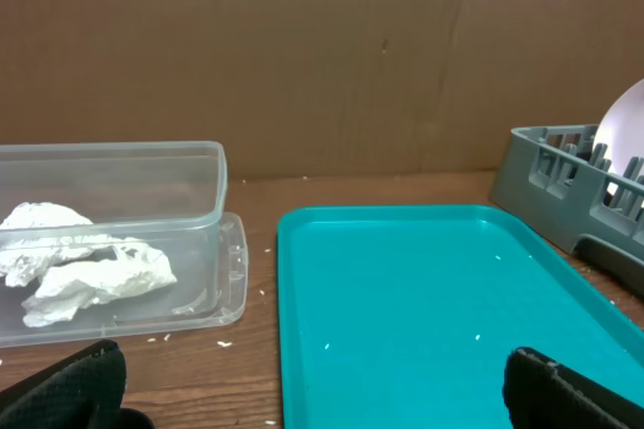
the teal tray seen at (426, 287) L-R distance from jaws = 10.9 cm right
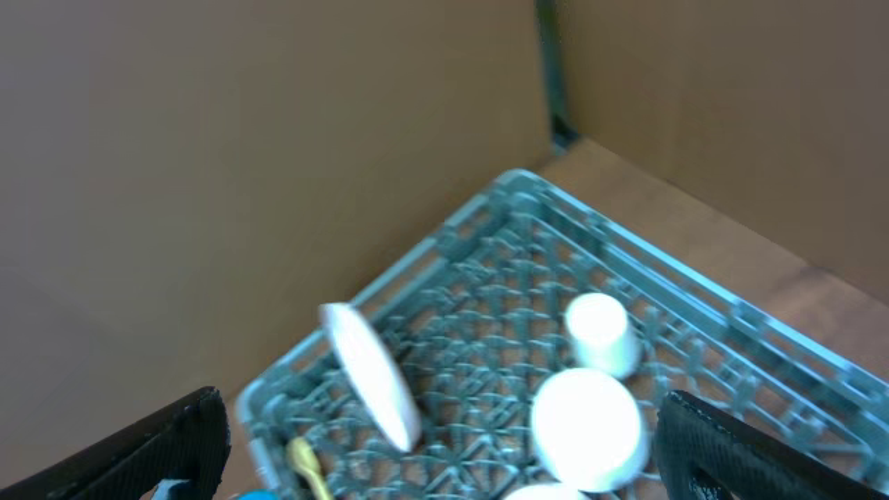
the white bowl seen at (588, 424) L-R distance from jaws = 14.0 cm right
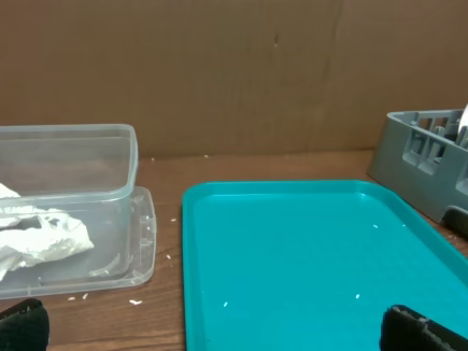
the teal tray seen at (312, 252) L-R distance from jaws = 10.9 cm right
